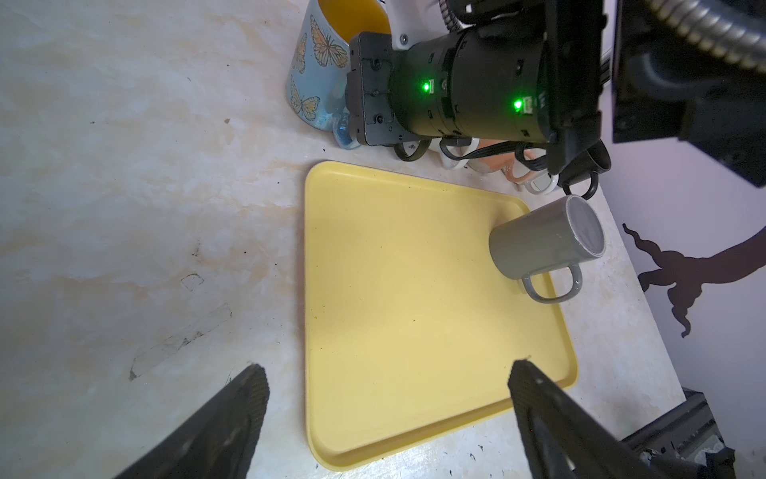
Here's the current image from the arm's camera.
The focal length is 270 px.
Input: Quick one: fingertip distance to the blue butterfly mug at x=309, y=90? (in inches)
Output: 10.7 inches
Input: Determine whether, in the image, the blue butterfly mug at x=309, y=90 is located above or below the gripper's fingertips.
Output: above
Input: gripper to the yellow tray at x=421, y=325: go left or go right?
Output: right
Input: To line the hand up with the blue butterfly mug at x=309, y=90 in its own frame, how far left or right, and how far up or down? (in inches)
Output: left 3.0 inches, up 3.3 inches
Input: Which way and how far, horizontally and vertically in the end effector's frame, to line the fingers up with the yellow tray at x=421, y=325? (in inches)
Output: right 1.6 inches, down 5.4 inches
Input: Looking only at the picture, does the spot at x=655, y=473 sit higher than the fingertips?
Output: no
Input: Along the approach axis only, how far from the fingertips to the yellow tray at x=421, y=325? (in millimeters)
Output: 161 millimeters
